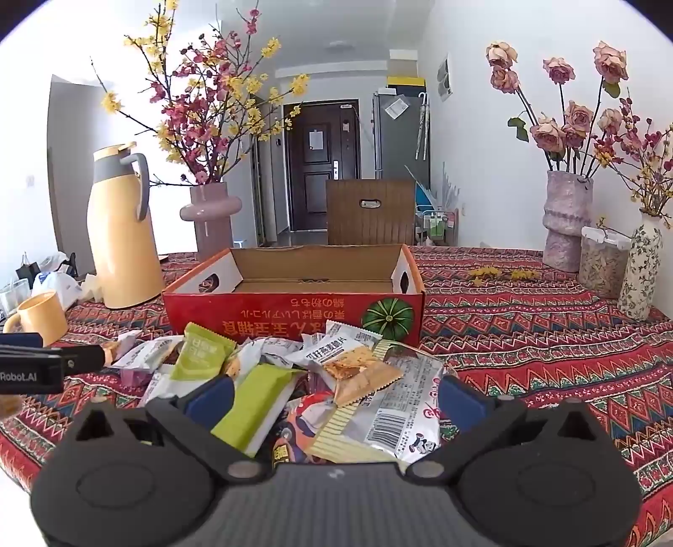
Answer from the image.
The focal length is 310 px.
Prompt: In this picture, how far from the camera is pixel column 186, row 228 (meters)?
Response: About 2.884 m from the camera.

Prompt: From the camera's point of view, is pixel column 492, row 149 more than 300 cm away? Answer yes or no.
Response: no

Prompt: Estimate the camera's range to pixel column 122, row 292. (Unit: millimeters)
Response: It's 488 mm away.

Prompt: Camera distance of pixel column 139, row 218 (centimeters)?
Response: It's about 46.9 cm away.

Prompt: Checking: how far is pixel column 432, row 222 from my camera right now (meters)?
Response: 2.042 m or so.

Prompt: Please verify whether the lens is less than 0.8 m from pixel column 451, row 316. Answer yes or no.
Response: yes

